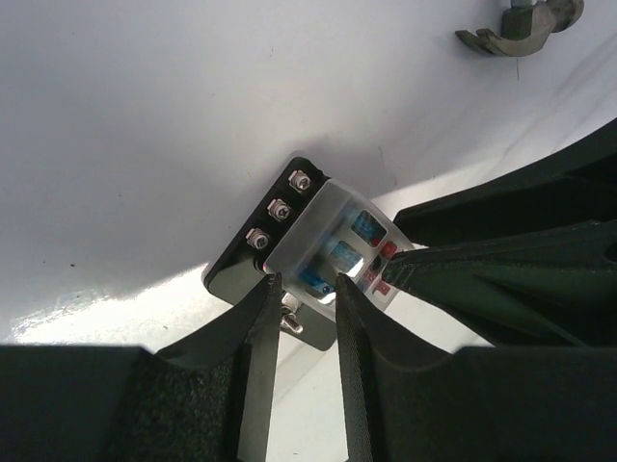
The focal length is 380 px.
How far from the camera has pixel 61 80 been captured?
112mm

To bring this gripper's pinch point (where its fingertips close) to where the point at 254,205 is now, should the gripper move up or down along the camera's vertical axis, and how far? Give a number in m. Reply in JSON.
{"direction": "up", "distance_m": 0.029}

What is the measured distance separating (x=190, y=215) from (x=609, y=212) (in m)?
0.160

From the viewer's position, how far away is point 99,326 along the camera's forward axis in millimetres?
142

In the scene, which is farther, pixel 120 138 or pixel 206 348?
pixel 120 138

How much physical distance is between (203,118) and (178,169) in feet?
0.068

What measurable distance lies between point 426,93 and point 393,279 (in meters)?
0.099

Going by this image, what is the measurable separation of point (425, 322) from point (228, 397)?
0.723 feet

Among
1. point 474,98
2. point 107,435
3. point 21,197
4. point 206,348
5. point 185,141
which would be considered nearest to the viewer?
point 107,435

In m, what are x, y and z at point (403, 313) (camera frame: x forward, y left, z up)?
(0.241, -0.061, -0.052)

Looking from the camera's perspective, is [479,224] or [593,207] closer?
[593,207]

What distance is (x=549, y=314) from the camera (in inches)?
5.19

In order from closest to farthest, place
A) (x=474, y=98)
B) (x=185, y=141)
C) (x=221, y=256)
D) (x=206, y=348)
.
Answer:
1. (x=206, y=348)
2. (x=185, y=141)
3. (x=221, y=256)
4. (x=474, y=98)

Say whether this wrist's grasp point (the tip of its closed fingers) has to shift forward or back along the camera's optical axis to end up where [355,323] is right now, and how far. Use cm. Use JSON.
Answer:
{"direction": "back", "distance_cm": 5.8}

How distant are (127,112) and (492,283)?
0.461 feet

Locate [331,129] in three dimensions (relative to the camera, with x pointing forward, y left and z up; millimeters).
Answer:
(168, -10, 46)

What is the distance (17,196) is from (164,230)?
0.046m

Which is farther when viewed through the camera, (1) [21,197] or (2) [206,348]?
(1) [21,197]

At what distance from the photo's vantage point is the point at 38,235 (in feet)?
0.398

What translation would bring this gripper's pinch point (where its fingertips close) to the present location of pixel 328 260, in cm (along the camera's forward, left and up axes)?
(0.4, -1.4, 0.7)

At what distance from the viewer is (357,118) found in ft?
0.567

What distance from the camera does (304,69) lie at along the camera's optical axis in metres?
0.152

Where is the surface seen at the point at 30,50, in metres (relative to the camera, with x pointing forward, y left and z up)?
(0.106, 0.079, 0.052)

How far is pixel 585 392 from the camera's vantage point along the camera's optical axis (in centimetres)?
3.1

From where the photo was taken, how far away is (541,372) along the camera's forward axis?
3.2 centimetres

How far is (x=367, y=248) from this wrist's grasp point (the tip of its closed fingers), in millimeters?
36

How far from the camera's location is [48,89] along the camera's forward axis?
0.364 feet
